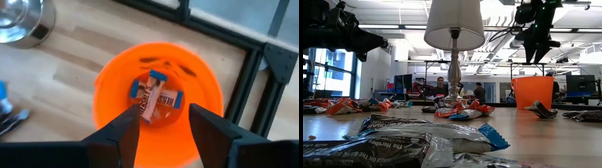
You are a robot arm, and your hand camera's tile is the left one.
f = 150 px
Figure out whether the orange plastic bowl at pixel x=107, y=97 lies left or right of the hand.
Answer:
left
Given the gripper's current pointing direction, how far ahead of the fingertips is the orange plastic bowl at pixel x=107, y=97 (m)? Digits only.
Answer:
0.084
